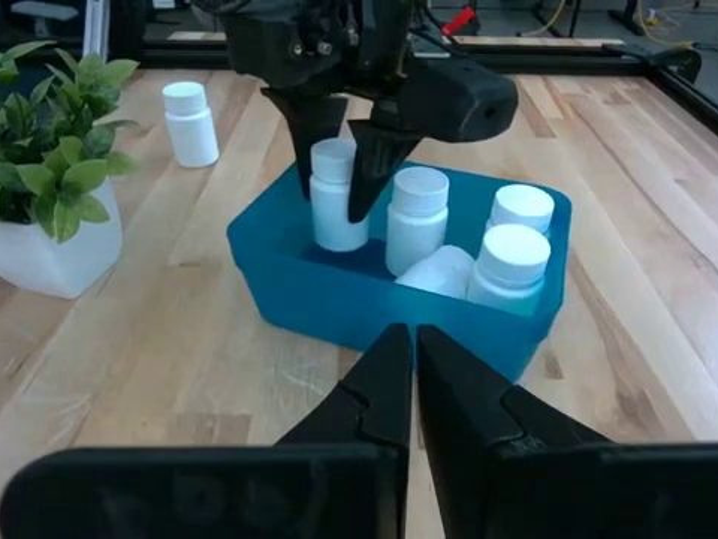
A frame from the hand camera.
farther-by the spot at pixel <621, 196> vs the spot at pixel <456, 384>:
35.4 centimeters.
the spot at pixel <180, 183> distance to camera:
44.7 centimeters.
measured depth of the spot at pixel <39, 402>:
27.2 centimeters.
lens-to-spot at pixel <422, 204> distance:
28.4 centimeters.
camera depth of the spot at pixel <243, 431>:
25.6 centimeters.
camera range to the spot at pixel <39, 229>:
28.5 centimeters.
